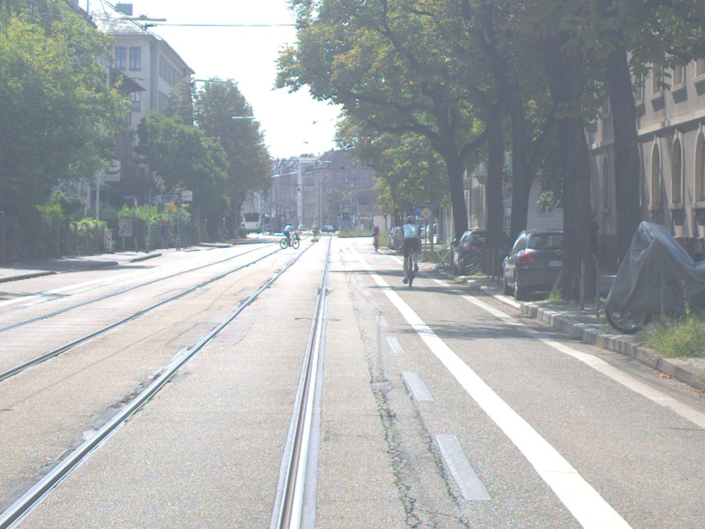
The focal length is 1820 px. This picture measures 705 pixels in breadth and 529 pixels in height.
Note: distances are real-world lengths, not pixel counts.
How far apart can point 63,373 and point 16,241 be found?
1761 inches

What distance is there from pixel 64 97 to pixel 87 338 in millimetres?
44042

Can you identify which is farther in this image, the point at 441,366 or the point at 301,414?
the point at 441,366

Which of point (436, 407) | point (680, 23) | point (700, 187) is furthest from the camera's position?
point (700, 187)

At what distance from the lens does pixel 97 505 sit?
9806 millimetres

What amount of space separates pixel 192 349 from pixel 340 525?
1308cm

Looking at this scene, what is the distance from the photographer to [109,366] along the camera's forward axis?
764 inches

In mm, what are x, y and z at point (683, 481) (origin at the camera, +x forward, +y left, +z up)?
(11422, -2072, -1349)

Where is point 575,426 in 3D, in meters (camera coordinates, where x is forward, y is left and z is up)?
(14.43, -1.77, -1.27)

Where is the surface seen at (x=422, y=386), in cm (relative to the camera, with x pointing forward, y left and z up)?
(1772, -68, -118)

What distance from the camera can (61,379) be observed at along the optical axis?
1785cm

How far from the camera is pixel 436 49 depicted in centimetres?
5001

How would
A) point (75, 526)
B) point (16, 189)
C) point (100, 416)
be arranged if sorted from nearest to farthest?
point (75, 526) → point (100, 416) → point (16, 189)

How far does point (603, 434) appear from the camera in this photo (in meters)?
14.0

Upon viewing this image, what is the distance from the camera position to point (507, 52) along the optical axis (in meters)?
45.1

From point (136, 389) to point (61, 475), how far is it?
5.49 meters

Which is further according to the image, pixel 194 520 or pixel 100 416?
pixel 100 416

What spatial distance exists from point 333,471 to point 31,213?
182 ft

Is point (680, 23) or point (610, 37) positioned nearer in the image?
point (610, 37)

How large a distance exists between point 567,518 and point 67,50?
59.2m

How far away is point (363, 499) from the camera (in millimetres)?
10337

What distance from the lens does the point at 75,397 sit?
15916 mm

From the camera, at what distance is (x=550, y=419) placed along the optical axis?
14921 millimetres
